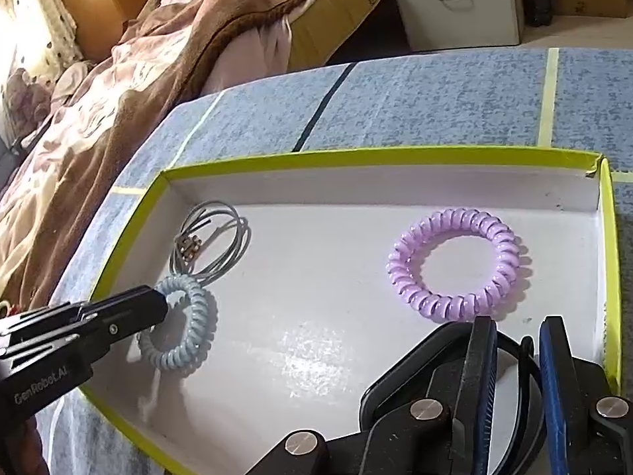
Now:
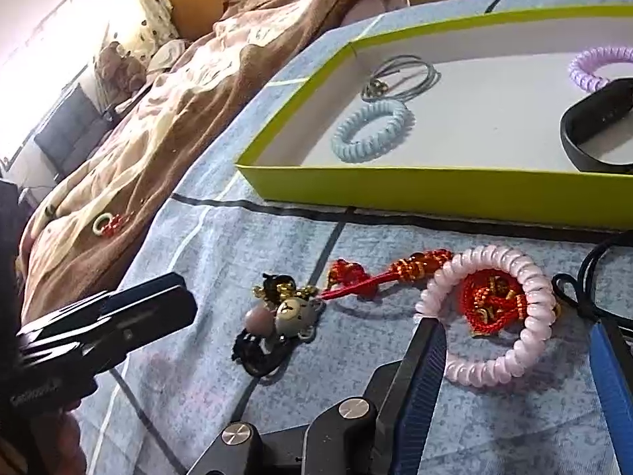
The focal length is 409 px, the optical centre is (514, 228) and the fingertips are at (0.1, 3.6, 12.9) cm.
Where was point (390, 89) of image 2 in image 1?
[199, 254]
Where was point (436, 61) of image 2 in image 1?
[254, 204]
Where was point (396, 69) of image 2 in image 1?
[206, 220]
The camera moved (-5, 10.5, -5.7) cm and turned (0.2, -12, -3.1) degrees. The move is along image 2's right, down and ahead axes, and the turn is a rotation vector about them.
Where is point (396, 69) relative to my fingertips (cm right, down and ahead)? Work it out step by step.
In image 1: (206, 220)
Lens distortion: large, but it has little effect on this depth
With the camera's turn undone = (206, 220) rotated by (-0.2, 12, 3.1) degrees = (324, 210)
Disparity in y = 210 - 69 = 141 px
Pixels from centre = 210 - 228 = -18 px
Depth = (focal length · move down - pixels from centre · move ahead) / disparity = (409 · 10.5 - (-18) · (-5.7)) / 141 = (4294.5 - 102.6) / 141 = 4191.9 / 141 = 29.7 cm
Right of the camera ≈ -9.4 cm
Down from the camera ≈ -12.6 cm
From the fingertips = (right, down, depth) - fingertips = (-9.4, -12.6, 29.7) - (0.1, 3.6, 12.9) = (-9.5, -16.2, 16.8) cm
If I closed now, would that point be between the fingertips? no
